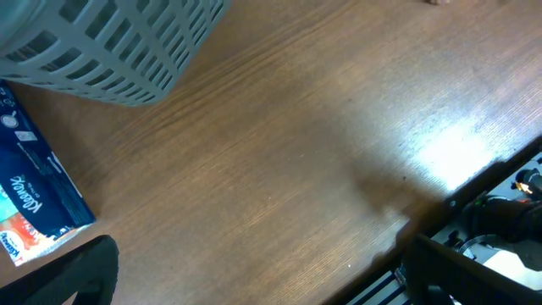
Looking at this photo, what's the depth of point (59, 273)?
Answer: 63 millimeters, roughly.
What's the distance from my viewpoint to point (379, 124)?
Answer: Looks like 392 millimeters.
What's the range from the camera to point (343, 215)?
Answer: Maybe 383 millimeters.
Is distance camera to point (63, 229) smaller than 600 millimeters?
Answer: yes
For the log: distance between point (447, 155) and point (59, 273)?
Answer: About 451 millimeters, straight-line.
Which is closer to the camera if you compare point (76, 55) and point (447, 155)?
Answer: That's point (76, 55).
Tell me how far into the scene point (24, 170) sits, measured from the camera.
Answer: That's 311 millimeters.
